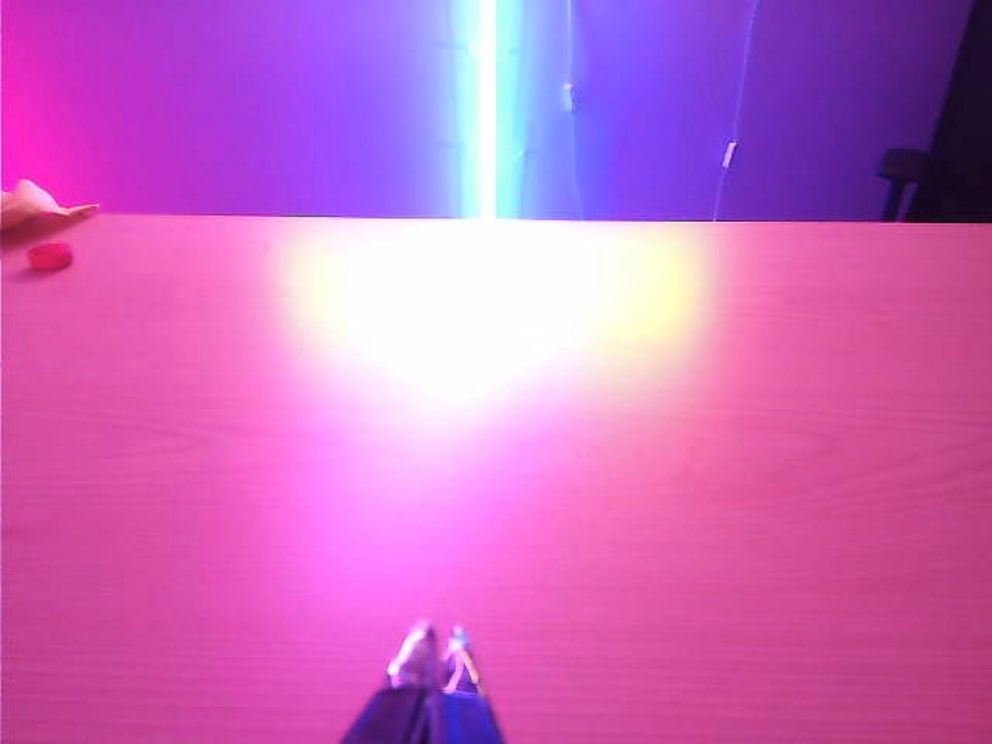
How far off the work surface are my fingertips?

146 millimeters

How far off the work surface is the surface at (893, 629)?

0 millimeters

